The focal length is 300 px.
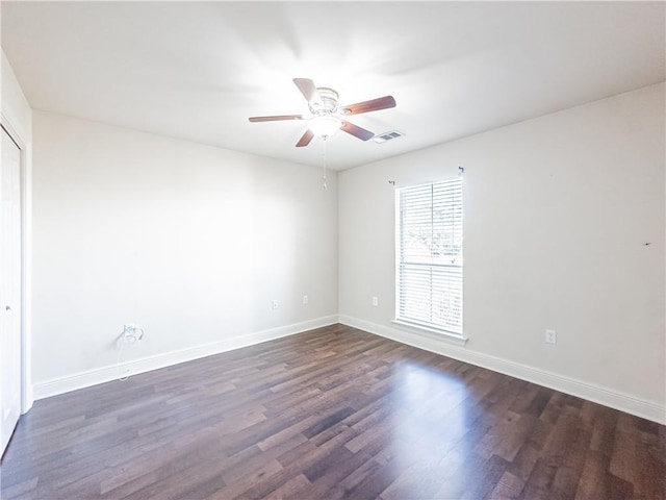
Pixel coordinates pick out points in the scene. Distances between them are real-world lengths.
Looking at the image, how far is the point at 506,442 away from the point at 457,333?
4.94 feet

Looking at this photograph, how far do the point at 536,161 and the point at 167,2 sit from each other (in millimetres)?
3071

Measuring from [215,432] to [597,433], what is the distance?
267 centimetres

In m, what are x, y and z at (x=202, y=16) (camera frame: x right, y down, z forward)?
(-0.68, -1.21, 1.54)

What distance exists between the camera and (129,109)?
2580 mm

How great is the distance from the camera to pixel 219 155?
142 inches

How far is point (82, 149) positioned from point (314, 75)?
2346mm

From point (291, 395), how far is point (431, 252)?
90.7 inches

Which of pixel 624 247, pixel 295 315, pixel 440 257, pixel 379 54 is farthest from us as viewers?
pixel 295 315

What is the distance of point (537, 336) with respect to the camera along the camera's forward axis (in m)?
2.81

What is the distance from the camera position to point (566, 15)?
1.54 meters

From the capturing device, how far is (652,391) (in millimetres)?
2221

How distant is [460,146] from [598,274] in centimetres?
180

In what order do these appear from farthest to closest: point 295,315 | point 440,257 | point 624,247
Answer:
point 295,315 > point 440,257 > point 624,247

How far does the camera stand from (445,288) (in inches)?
141

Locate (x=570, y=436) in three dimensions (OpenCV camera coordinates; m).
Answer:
(1.63, 1.28, 2.02)

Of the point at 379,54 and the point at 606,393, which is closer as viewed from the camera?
the point at 379,54

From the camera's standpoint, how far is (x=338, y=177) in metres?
4.91

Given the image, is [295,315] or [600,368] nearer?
[600,368]

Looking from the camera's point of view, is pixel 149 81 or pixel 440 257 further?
pixel 440 257

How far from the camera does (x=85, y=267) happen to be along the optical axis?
279 cm

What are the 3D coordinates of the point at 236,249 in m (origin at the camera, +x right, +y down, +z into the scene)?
(-1.23, -0.01, 3.79)

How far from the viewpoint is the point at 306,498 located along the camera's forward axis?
5.07ft
